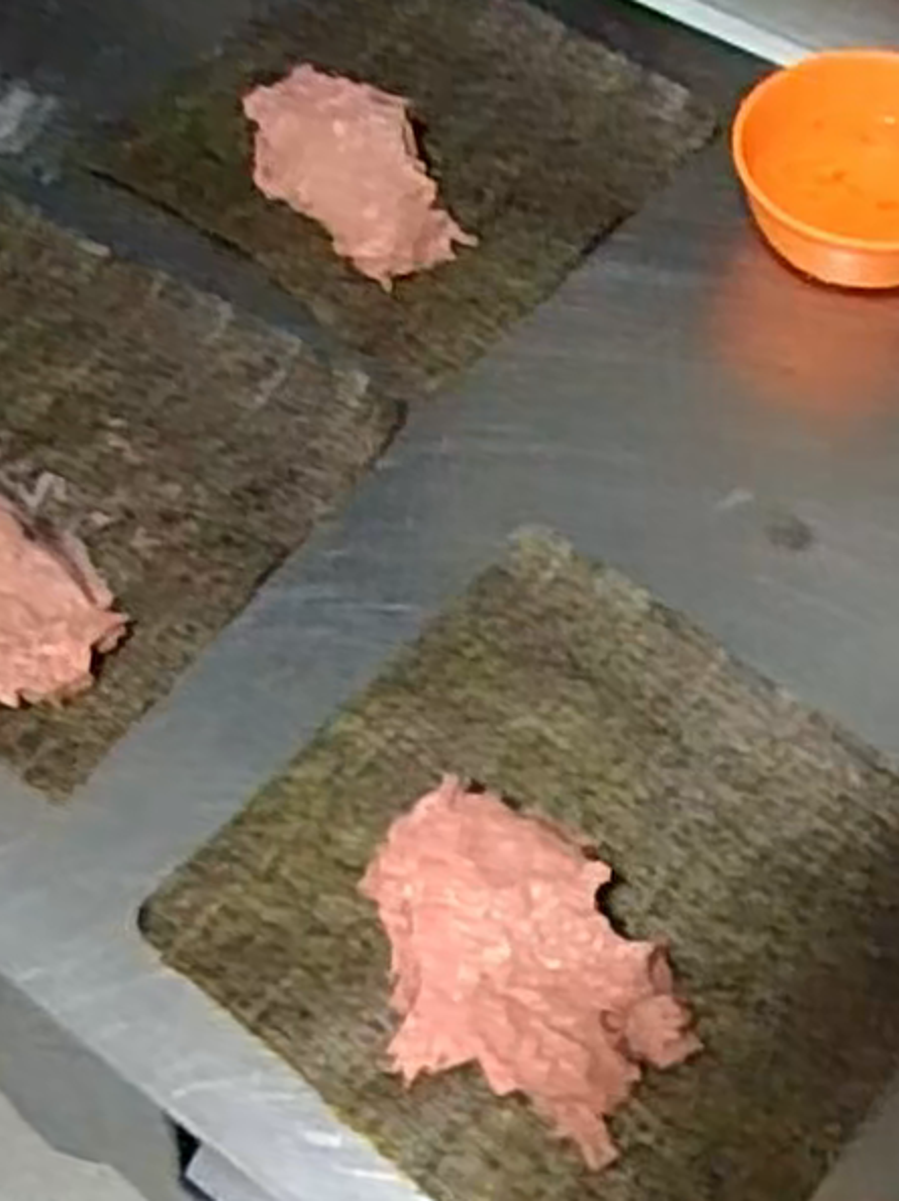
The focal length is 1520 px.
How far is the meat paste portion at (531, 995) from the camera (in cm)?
43.4
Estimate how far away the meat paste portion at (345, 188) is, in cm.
60.6
